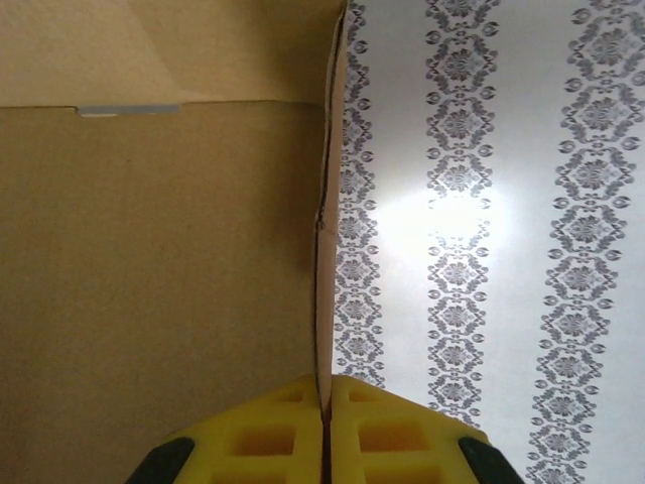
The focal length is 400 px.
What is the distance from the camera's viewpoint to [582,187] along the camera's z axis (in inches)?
16.36

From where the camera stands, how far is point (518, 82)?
40.1cm

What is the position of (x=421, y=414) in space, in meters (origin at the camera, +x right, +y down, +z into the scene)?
(0.018, 0.030, 0.070)

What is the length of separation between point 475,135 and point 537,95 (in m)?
0.069

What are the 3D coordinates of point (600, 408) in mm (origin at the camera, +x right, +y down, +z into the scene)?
(348, 204, 492)

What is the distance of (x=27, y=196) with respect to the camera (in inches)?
5.63

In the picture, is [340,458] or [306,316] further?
[306,316]

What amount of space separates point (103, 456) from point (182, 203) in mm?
87

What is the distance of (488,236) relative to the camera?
464mm

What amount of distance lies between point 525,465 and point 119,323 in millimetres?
620

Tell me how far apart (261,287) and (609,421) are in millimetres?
566

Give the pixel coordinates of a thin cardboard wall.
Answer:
[325,253]

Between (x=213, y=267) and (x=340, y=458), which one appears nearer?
(x=340, y=458)

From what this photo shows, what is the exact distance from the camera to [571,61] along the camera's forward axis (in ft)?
1.251

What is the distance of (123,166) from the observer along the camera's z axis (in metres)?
0.142

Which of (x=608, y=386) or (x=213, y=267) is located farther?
(x=608, y=386)

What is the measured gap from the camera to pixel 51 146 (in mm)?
146

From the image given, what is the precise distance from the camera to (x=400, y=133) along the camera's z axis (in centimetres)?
45.3
